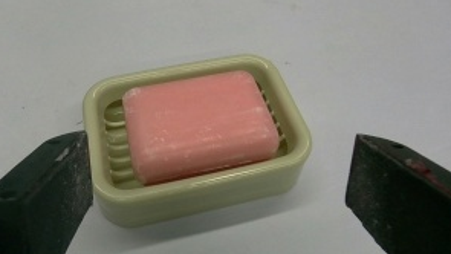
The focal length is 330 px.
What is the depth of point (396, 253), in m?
0.077
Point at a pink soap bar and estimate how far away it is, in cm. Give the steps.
Location: (201, 126)
Edge pixels: (129, 139), (270, 112)
Span in the image = √((270 - 129)² + (139 - 112)²) = 144 px
Physical span ≈ 7.5 cm
Depth = focal length · physical span / span in the image = 330 · 7.5 / 144 = 17.2 cm
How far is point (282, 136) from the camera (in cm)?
19.5
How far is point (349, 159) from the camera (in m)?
0.210
